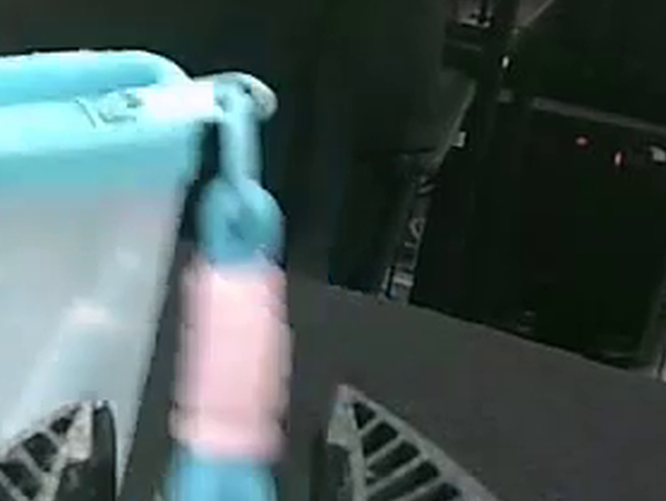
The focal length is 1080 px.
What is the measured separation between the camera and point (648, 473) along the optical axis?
41.9 cm

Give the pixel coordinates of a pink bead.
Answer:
(228,355)

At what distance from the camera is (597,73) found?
5.346 ft

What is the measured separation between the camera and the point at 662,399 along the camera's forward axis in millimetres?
458

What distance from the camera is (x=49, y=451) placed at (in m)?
0.119

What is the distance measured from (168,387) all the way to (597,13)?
1.295m

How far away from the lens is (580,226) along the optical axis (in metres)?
1.599

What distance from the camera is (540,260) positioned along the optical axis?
1.633 meters

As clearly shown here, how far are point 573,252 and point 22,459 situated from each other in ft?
5.097

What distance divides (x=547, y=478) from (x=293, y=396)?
0.098 metres

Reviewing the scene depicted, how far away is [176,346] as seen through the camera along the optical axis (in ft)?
1.487

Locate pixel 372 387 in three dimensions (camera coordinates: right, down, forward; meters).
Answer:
(0.016, 0.055, 0.443)

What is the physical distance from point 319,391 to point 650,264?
126.6 cm

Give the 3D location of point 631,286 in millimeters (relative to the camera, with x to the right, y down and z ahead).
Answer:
(426, 51, 1638)

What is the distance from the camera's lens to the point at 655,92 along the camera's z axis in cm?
162.4
